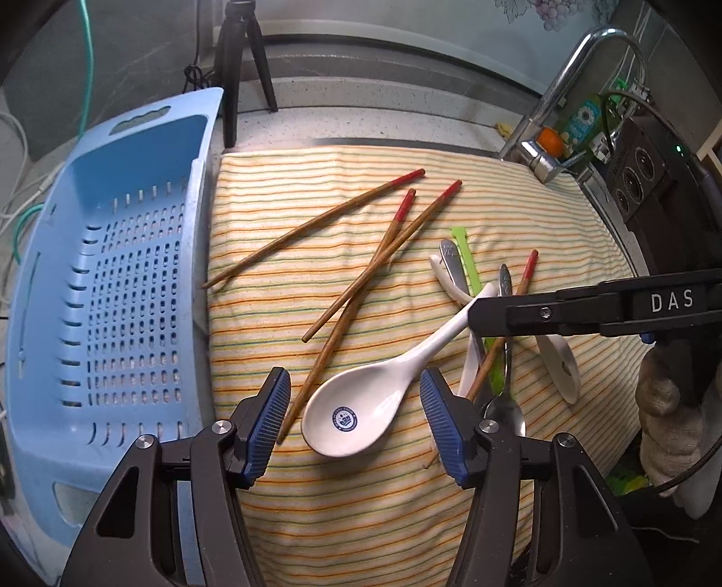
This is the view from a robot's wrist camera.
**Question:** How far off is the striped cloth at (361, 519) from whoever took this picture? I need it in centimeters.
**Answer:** Around 12.2 cm.

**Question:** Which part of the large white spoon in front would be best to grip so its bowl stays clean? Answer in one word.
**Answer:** Handle

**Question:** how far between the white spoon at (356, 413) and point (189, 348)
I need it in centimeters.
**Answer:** 9.1 cm

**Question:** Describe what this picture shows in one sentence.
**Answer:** A black gripper is over a striped cloth on a kitchen counter where wooden chopsticks and several spoons are scattered, with a plastic basket to the left and a faucet at the back right.

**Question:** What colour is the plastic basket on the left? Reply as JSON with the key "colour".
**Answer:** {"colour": "blue"}

